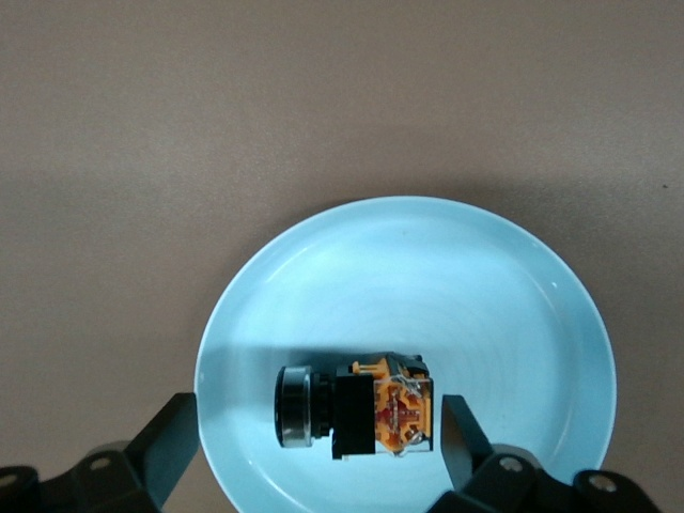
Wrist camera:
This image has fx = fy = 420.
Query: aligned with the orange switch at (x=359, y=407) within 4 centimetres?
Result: yes
